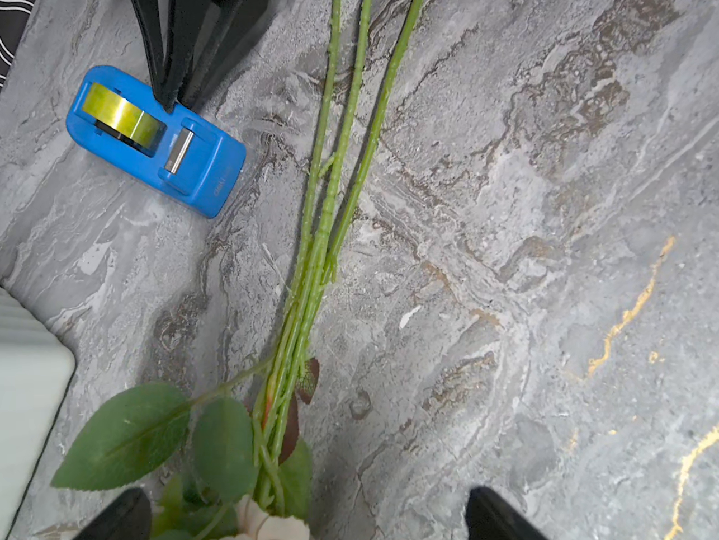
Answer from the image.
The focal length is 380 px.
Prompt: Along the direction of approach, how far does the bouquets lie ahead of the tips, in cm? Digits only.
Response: 12.3

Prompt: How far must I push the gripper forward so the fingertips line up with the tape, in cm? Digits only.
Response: 16.9

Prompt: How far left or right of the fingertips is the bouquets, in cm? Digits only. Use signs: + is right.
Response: 0.4

